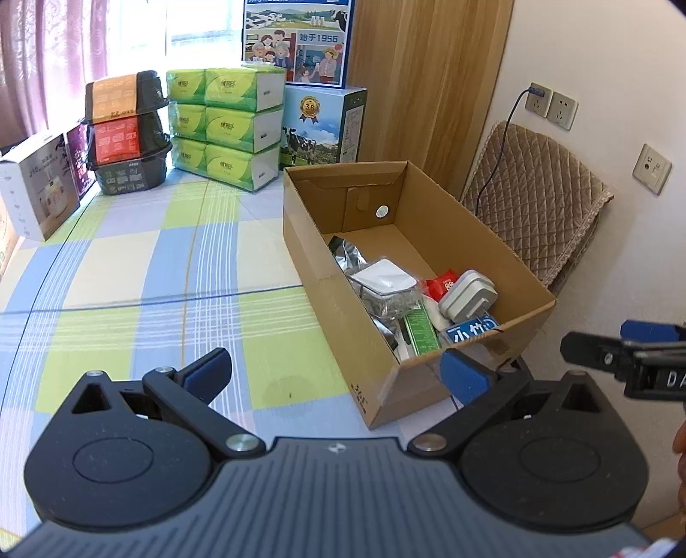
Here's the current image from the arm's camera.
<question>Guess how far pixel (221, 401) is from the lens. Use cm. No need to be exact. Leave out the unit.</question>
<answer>31</answer>
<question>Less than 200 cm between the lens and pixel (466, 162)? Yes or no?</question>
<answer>Yes</answer>
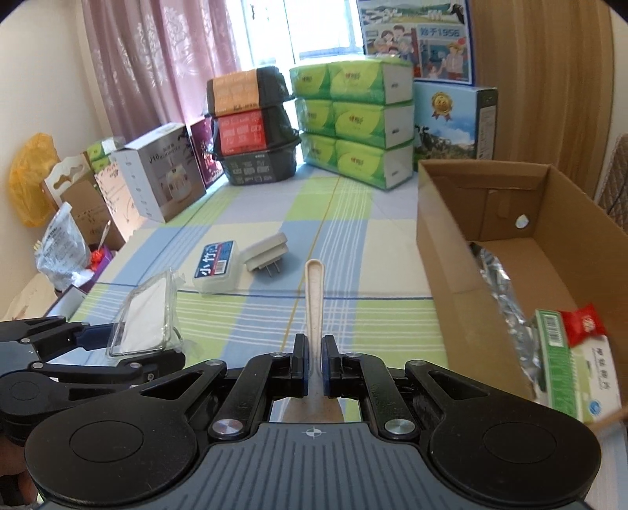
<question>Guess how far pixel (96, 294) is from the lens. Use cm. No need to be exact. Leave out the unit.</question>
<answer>43</answer>
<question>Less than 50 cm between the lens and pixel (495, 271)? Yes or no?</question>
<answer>Yes</answer>
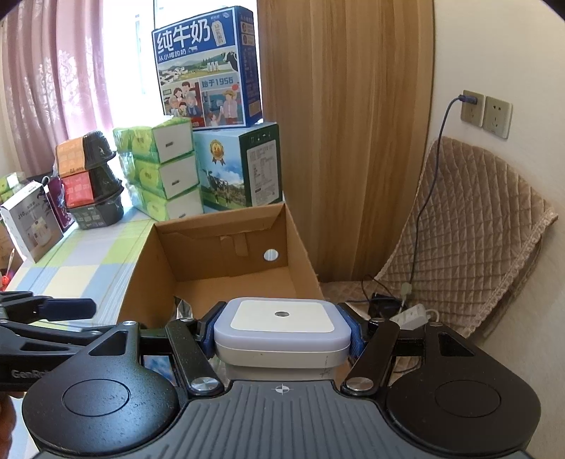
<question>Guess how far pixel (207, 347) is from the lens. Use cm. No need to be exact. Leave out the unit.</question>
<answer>9</answer>
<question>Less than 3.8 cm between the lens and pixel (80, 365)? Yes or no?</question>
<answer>No</answer>
